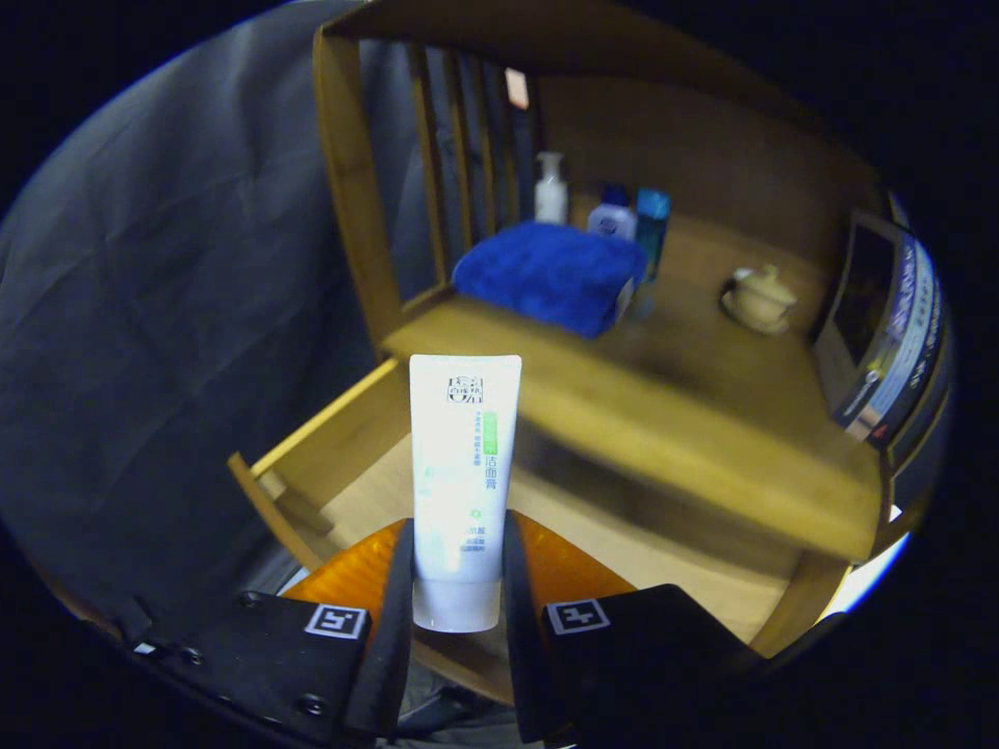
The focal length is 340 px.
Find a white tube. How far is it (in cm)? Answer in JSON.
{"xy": [464, 386], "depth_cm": 12.0}
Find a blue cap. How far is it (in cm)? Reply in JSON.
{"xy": [654, 201], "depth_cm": 41.5}
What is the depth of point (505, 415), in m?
0.119
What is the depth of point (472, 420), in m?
0.119
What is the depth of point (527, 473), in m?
0.379
